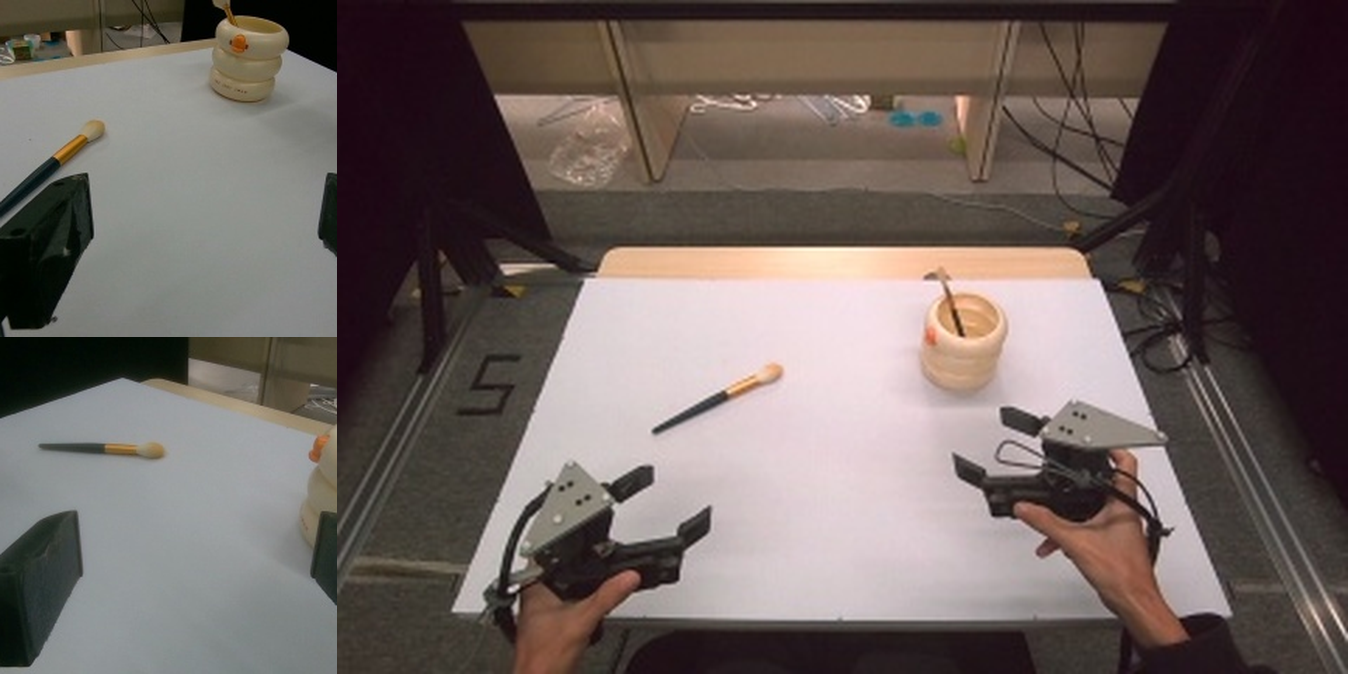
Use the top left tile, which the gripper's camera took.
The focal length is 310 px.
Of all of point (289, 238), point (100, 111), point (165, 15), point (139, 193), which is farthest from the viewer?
point (165, 15)

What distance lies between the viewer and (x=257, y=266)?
24.2cm

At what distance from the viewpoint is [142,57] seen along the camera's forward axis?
597mm

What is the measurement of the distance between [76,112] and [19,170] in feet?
0.387

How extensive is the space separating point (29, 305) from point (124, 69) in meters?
0.479

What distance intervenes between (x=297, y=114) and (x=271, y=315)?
314 mm

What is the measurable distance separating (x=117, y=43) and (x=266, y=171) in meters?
2.206

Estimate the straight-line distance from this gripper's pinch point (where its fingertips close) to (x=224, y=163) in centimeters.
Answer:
23.0

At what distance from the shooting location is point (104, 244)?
0.811 ft

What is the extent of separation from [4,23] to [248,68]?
4.938 ft

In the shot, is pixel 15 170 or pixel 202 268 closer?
pixel 202 268

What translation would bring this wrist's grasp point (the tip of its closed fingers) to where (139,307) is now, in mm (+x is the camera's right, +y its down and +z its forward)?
(-35, 88, 99)

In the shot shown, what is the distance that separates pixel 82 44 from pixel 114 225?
194.3 cm

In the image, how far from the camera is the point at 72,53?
2171 millimetres

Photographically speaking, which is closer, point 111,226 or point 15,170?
point 111,226

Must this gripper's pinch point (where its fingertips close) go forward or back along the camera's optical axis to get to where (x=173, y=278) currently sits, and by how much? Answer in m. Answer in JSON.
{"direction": "forward", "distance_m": 0.116}

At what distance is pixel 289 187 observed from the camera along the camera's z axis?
31.7 cm

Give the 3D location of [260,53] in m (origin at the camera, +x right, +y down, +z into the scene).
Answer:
(0.123, -0.152, 0.399)

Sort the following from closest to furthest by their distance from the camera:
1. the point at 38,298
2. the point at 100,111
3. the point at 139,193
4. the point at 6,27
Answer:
the point at 38,298, the point at 139,193, the point at 100,111, the point at 6,27

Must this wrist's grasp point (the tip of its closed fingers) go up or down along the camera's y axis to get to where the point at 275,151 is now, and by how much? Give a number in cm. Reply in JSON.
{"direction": "up", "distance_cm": 2.9}

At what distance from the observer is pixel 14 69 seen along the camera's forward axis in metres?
0.515

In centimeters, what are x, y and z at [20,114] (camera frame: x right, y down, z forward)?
(-18.1, -6.6, 38.1)

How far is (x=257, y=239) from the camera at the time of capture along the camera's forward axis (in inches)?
10.32

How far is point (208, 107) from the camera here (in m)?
0.433

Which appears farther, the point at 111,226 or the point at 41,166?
the point at 41,166

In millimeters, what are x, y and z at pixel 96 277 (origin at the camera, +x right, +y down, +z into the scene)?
(-53, 80, 225)

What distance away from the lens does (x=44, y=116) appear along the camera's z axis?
15.02 inches
